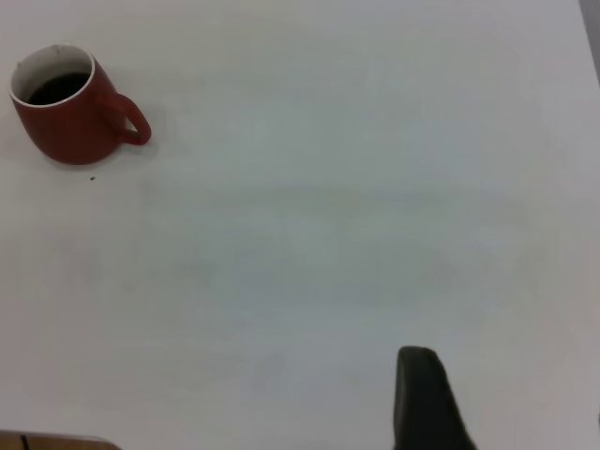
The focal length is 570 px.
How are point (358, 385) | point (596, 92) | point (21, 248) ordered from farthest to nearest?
point (596, 92) > point (21, 248) > point (358, 385)

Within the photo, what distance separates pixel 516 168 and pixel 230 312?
31.6 centimetres

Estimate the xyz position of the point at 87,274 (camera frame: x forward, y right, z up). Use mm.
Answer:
(520, -188, -40)

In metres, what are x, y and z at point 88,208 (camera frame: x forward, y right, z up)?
(0.554, -0.199, 0.021)

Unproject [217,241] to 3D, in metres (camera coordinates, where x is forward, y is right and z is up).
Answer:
(0.535, -0.072, -0.011)

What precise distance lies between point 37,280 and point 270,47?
0.356m

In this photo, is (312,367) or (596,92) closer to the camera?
(312,367)

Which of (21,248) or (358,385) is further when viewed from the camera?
(21,248)

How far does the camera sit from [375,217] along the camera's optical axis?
1.791 feet

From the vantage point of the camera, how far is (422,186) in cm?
56.3

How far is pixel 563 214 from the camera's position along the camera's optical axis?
546 millimetres

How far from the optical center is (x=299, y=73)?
2.094 ft

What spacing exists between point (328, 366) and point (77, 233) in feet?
0.872

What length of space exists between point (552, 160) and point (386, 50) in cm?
22.0

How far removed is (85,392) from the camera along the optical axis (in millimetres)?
468

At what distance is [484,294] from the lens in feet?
1.659

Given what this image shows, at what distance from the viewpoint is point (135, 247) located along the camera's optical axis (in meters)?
0.533

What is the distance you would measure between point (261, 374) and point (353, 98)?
0.314 metres

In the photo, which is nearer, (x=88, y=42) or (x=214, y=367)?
(x=214, y=367)

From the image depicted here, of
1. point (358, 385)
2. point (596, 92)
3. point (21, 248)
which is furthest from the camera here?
point (596, 92)

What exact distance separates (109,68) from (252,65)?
0.526 feet

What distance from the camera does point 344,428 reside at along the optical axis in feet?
1.478

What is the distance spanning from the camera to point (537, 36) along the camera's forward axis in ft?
2.177
